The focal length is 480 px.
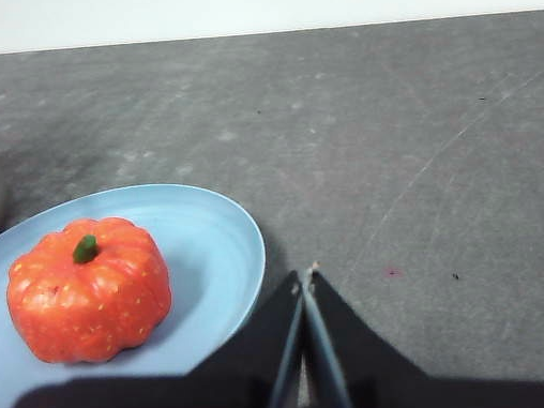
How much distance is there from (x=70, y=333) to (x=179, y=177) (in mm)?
204

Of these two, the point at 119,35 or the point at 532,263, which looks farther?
the point at 119,35

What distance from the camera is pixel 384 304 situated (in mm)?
276

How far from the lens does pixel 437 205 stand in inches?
13.42

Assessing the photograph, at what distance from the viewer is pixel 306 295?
0.113 m

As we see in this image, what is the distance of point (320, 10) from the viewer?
723 millimetres

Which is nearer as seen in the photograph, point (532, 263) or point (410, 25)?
point (532, 263)

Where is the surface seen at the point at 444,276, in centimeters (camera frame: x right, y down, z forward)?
(10.4, 4.4, 28.5)

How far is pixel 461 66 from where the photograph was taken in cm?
53.5

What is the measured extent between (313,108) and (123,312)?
31.8 cm

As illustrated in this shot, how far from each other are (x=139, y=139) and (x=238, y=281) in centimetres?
25.4

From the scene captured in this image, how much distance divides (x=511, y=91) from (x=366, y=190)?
0.216 m

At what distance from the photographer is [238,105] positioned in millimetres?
535

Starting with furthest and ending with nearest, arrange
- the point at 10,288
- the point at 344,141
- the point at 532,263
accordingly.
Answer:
the point at 344,141
the point at 532,263
the point at 10,288

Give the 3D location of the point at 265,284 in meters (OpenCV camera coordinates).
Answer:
(-0.004, 0.051, 0.306)

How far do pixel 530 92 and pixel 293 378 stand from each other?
0.454 meters

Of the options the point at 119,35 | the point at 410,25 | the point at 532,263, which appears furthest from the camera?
the point at 119,35

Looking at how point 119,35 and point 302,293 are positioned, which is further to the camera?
point 119,35

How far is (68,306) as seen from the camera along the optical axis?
0.787 ft

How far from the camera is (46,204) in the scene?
1.385 feet

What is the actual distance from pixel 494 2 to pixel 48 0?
0.684m

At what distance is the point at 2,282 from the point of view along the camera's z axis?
0.332m

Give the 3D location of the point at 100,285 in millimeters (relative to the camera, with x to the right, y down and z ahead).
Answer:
(-84, 40, 246)
